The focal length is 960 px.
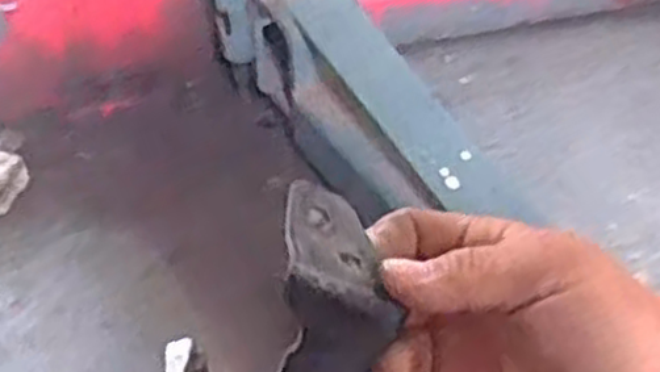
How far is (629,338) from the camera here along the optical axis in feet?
1.051

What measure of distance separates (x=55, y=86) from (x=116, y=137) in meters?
0.088

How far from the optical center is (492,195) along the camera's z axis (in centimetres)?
88.0

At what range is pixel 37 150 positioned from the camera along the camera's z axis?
108.2 centimetres

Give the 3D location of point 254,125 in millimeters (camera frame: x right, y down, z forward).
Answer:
(-87, -71, 1114)

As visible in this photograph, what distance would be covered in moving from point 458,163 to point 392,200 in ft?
0.288

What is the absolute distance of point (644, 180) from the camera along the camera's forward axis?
1.032 m

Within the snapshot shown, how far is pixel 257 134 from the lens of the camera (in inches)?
43.87

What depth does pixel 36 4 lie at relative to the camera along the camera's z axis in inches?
40.61

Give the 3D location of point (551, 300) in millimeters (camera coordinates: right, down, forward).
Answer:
(74, 38, 322)

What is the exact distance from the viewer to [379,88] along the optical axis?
3.049ft

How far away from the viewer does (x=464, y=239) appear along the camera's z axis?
364mm

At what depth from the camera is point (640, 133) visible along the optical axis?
106.3cm

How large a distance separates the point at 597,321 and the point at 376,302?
0.074 m

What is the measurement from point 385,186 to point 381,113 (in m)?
0.076

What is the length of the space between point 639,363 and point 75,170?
2.856 ft

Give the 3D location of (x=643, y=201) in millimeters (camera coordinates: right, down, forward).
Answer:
(337, 16, 1020)

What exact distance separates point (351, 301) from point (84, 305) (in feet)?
2.132
